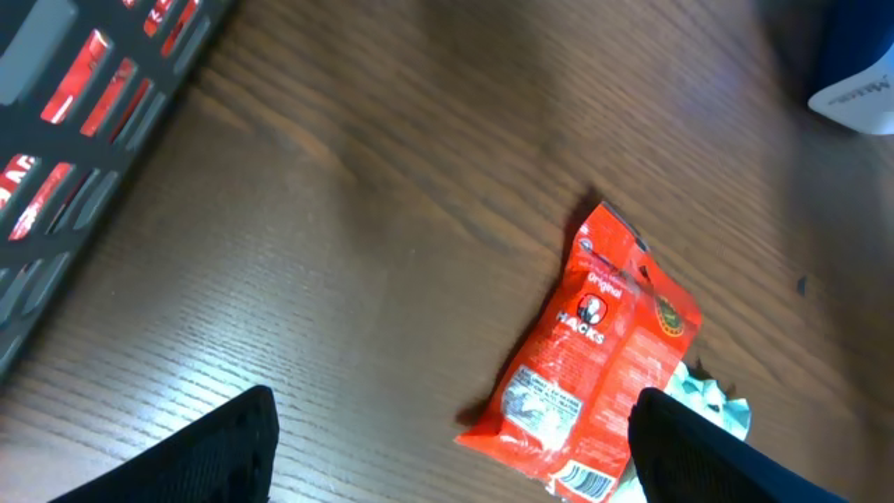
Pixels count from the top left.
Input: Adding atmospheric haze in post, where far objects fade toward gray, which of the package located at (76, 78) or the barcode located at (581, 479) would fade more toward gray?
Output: The barcode.
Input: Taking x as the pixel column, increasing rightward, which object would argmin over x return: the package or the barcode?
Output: The package.
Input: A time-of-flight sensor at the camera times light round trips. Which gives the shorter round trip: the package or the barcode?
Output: The package.
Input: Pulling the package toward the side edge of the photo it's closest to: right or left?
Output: Left.
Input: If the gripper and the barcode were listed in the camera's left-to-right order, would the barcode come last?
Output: Yes.
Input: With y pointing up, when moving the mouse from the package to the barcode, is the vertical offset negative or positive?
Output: Negative.
